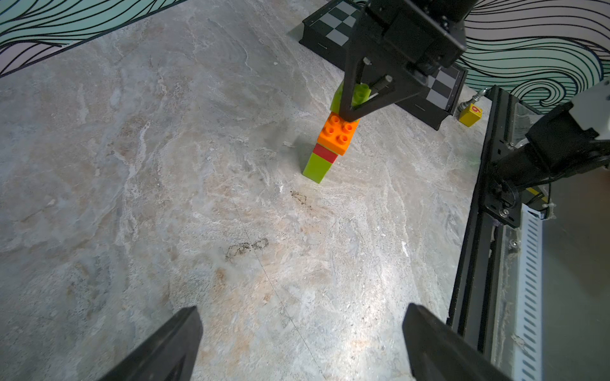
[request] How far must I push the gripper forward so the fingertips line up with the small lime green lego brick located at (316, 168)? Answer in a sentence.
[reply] Only counting the approach direction, the small lime green lego brick located at (316, 168) is forward of the fingertip plane by 23.2 centimetres.
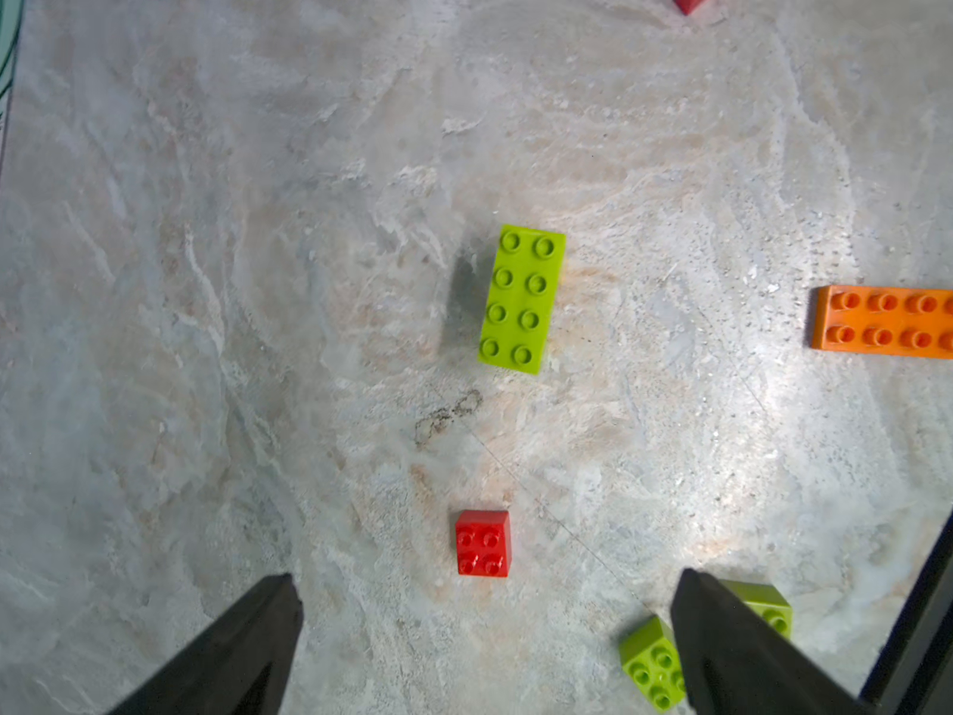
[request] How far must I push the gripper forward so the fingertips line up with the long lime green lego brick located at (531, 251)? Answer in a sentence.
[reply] Only counting the approach direction, the long lime green lego brick located at (531, 251) is forward of the fingertip plane by 13.1 centimetres.
